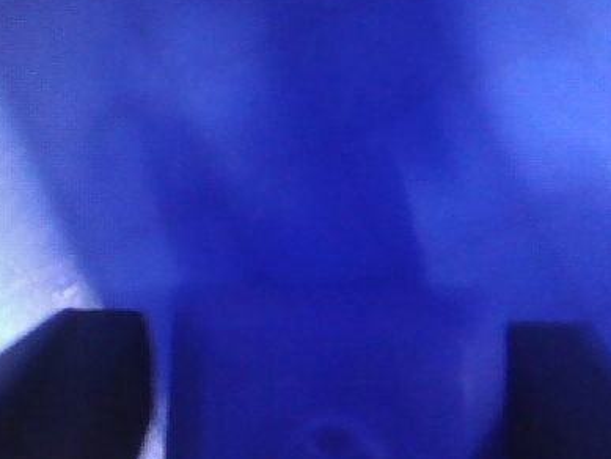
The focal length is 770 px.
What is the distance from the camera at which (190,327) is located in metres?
0.105

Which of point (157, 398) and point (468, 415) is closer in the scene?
point (468, 415)

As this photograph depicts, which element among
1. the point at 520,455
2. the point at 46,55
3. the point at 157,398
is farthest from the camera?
the point at 46,55

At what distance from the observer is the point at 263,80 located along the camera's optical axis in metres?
0.174

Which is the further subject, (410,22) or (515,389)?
(410,22)

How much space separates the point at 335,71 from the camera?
17.3 cm

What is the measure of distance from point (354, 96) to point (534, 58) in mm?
39

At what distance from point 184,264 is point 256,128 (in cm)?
3.5

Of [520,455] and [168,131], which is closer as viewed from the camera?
[520,455]

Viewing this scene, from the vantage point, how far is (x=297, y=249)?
17.2 centimetres

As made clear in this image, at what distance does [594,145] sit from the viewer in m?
0.161

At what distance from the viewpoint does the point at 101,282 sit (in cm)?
16.7

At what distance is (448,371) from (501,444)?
12 millimetres

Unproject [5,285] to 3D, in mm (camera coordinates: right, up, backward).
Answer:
(-63, -12, -165)

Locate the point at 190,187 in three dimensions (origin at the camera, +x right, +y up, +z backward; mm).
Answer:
(-26, 9, -172)

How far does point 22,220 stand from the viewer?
16.5 centimetres

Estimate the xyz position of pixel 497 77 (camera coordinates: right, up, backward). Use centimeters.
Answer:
(3.9, 3.1, -15.9)

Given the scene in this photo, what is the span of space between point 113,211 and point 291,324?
0.251 ft

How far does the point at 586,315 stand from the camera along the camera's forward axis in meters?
0.166

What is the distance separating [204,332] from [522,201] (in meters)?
0.089

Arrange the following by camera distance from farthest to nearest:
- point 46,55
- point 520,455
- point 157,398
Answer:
point 46,55 → point 157,398 → point 520,455

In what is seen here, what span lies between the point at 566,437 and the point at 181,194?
0.349 feet

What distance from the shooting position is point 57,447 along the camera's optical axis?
3.27 inches
